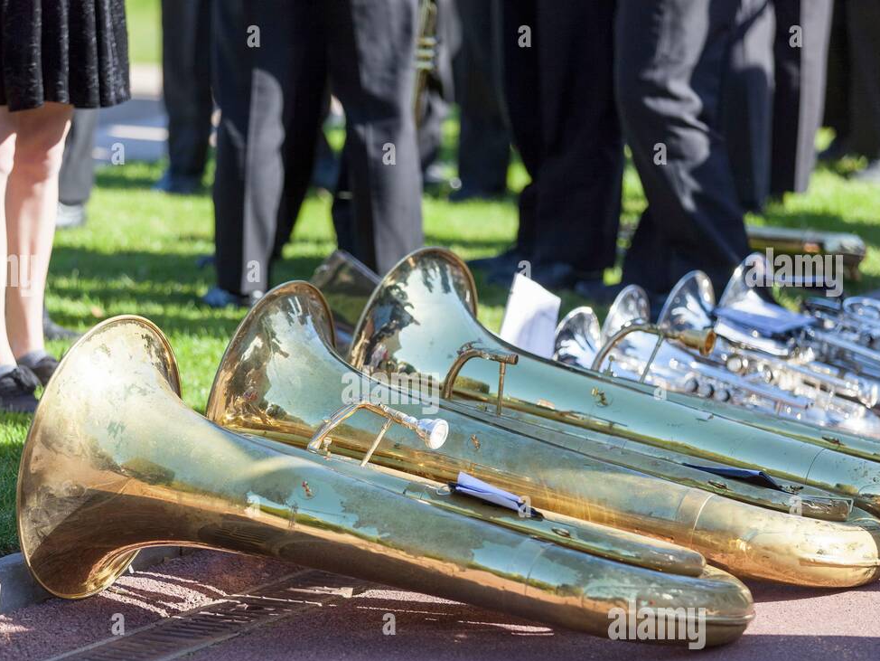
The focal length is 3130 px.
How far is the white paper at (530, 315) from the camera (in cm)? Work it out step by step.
Opposite edges: (540, 285), (524, 350)
Actual span ≈ 20.0 cm
Apparent span = √((540 - 524)² + (350 - 285)²) = 67 px
Distance = focal length × actual span / apparent span = 3130 × 20.0 / 67 = 934.3 cm
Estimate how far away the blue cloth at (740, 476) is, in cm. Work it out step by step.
Opposite edges: (681, 464), (782, 485)
Actual span ≈ 24.0 cm
Apparent span = √((782 - 681)² + (485 - 464)²) = 103 px
Distance = focal length × actual span / apparent span = 3130 × 24.0 / 103 = 729.3 cm
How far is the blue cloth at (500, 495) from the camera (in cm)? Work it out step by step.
Opposite edges: (449, 483), (542, 517)
Actual span ≈ 20.7 cm
Apparent span = √((542 - 449)² + (517 - 483)²) = 99 px
Distance = focal length × actual span / apparent span = 3130 × 20.7 / 99 = 654.5 cm
